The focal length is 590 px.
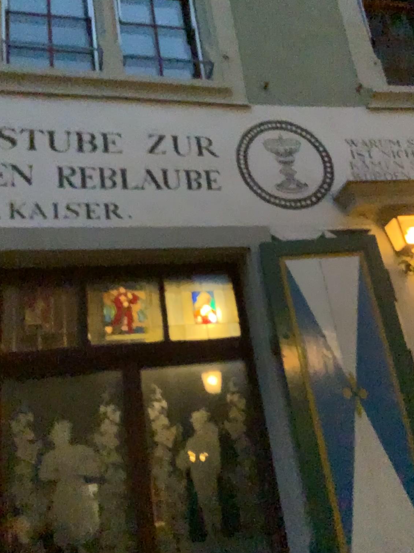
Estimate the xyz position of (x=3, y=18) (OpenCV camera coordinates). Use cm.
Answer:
(-139, -176, 394)

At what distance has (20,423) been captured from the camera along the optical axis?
125 inches

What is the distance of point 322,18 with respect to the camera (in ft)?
14.9

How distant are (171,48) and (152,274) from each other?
5.93 feet

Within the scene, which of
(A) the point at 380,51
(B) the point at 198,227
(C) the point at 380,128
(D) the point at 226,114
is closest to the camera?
(B) the point at 198,227

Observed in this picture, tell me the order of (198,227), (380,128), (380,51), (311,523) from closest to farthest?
(311,523), (198,227), (380,128), (380,51)

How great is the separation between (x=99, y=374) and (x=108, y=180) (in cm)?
116

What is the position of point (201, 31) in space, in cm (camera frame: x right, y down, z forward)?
(-4, -183, 436)

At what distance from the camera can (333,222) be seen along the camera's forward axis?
12.7 feet

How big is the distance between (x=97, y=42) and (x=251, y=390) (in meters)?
2.62

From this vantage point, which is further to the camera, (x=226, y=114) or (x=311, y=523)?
(x=226, y=114)

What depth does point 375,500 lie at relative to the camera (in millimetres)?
3173

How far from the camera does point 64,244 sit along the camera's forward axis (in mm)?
3353

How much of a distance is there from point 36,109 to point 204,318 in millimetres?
1672

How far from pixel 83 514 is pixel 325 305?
5.79ft

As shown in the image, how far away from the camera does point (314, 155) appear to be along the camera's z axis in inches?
160

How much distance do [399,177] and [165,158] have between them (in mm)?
1655

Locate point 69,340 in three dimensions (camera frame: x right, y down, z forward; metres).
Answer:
(-0.79, 0.37, 3.41)

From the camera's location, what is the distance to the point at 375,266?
146 inches

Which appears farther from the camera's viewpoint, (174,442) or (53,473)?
(174,442)

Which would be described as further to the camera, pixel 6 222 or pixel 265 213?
pixel 265 213

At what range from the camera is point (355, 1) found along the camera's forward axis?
4.73 metres

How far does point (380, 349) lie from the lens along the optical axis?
349 centimetres
